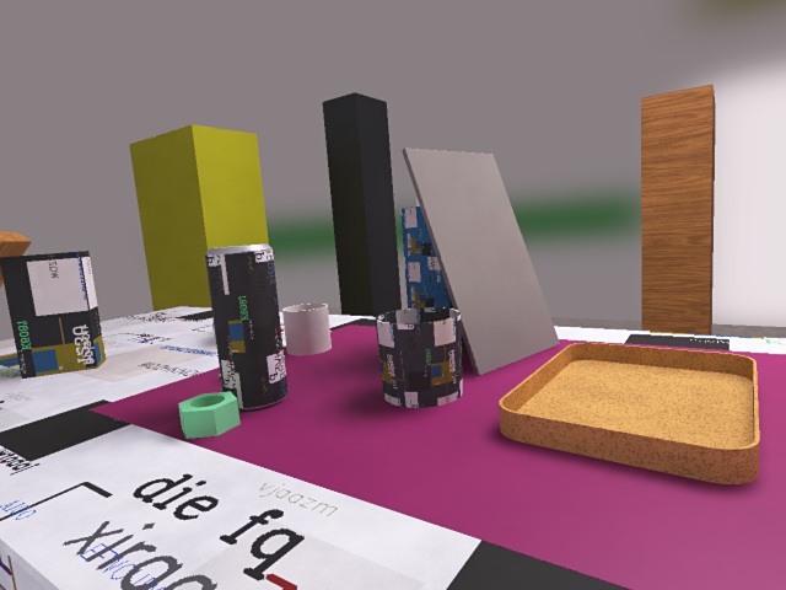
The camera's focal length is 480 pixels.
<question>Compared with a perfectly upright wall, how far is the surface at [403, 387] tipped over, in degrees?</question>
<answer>Approximately 2 deg</answer>
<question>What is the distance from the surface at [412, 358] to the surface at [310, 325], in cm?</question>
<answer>Approximately 22 centimetres</answer>
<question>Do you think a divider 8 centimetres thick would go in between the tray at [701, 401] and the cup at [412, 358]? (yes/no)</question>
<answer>No</answer>
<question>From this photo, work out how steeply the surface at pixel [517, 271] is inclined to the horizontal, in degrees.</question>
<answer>Approximately 70 deg</answer>
